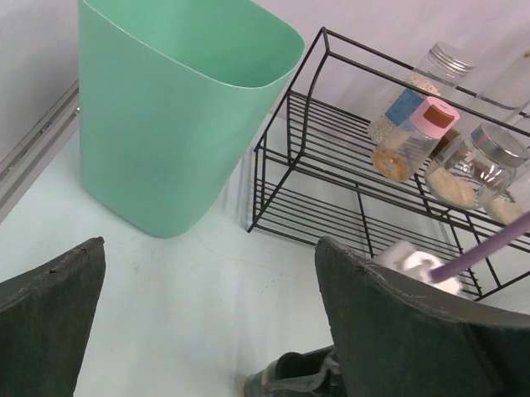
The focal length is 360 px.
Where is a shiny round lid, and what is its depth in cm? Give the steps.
Pixel: (500, 146)
Endpoints: (476, 128), (522, 164)
Size in pixels = √((522 − 476)² + (164 − 128)²) = 58 px
Real size ≈ 6.8 cm
Distance = focal length × real size / size in pixels = 360 × 6.8 / 58 = 42.2 cm
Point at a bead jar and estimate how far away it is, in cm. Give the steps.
Pixel: (470, 172)
Endpoints: (450, 143), (500, 192)
Size in pixels = √((500 − 450)² + (192 − 143)²) = 70 px
Real size ≈ 9.2 cm
Distance = focal length × real size / size in pixels = 360 × 9.2 / 70 = 47.3 cm
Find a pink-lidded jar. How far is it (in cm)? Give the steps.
Pixel: (402, 152)
Endpoints: (401, 124), (430, 153)
Size in pixels = √((430 − 401)² + (153 − 124)²) = 41 px
Real size ≈ 5.5 cm
Distance = focal length × real size / size in pixels = 360 × 5.5 / 41 = 48.3 cm
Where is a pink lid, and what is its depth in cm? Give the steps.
Pixel: (436, 116)
Endpoints: (420, 105), (448, 130)
Size in pixels = √((448 − 420)² + (130 − 105)²) = 38 px
Real size ≈ 4.6 cm
Distance = focal length × real size / size in pixels = 360 × 4.6 / 38 = 43.6 cm
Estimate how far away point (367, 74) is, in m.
0.693
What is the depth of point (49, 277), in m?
0.101
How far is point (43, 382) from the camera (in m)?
0.096
